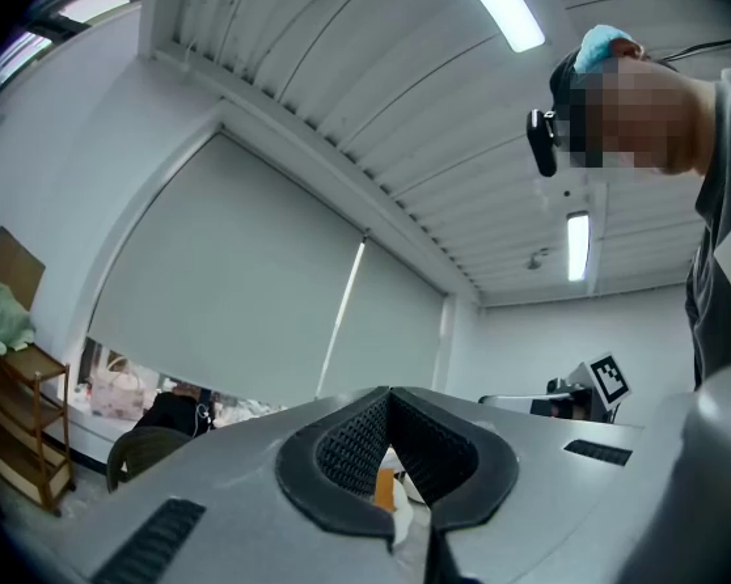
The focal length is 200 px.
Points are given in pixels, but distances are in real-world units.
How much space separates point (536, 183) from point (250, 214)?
245.0 cm

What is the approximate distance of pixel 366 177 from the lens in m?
1.803

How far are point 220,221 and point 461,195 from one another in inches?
83.19

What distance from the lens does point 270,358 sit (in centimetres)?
138.1

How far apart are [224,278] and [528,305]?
13.071 feet

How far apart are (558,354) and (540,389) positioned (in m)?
0.600

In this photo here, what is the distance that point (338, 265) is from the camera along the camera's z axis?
1.870 metres

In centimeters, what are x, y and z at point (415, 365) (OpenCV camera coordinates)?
(63.3, 94.8, 238.3)

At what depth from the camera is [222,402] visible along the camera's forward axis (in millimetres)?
1369

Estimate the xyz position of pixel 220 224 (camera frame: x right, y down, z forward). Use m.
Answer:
(-1.059, -0.486, 1.247)

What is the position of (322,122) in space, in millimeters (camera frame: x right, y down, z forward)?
(-390, -1453, 1389)

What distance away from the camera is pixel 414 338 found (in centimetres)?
242.5

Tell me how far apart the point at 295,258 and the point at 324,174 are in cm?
82.0

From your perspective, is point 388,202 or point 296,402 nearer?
point 296,402

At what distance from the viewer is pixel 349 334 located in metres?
1.840

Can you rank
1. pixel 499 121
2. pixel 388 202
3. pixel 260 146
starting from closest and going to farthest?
pixel 499 121 → pixel 260 146 → pixel 388 202

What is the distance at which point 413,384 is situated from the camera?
2308mm

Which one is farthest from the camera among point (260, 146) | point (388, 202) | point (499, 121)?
point (388, 202)

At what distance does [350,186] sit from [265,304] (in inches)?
50.40

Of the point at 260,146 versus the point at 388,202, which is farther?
the point at 388,202

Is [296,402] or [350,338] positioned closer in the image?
[296,402]

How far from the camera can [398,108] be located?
1154 millimetres

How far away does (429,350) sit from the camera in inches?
102.35
